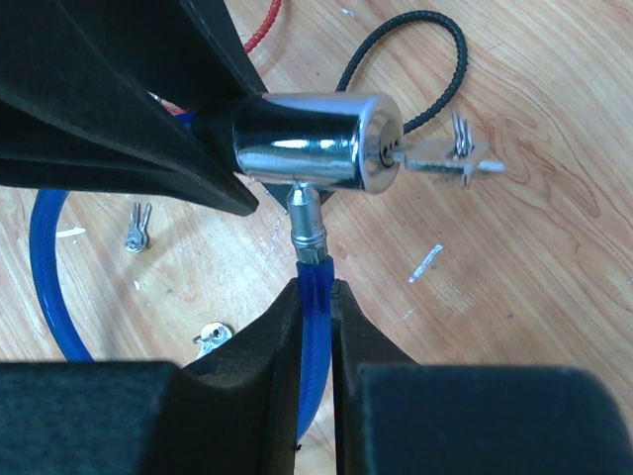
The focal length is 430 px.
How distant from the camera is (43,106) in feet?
0.241

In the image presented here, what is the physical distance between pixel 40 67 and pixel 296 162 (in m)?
0.055

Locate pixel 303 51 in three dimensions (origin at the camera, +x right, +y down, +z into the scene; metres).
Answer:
(-0.008, -0.114, 0.261)

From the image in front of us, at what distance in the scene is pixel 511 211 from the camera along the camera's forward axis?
218 mm

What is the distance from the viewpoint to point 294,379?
110 millimetres

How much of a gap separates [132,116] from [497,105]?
195mm

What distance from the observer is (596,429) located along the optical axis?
3.0 centimetres

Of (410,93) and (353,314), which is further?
(410,93)

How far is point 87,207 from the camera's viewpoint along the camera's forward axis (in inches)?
11.96

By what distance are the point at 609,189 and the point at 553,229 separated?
1.30 inches

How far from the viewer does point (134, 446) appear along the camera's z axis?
0.034m

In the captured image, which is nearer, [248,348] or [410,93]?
[248,348]

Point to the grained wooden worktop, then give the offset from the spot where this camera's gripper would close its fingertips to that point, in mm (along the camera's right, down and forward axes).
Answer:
[614, 248], offset (146, -13, 53)

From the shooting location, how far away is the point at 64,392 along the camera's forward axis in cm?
3.4

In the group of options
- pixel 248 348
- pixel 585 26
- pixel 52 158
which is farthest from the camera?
pixel 585 26

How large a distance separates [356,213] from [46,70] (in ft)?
0.608

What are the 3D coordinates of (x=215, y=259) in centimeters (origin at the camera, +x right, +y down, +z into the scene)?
(-6.3, 1.4, 27.0)

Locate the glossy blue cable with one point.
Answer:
(49, 268)

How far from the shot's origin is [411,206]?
0.769 feet

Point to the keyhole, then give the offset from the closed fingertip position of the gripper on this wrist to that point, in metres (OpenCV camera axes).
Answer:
(385, 152), offset (0.015, -0.039, -0.046)
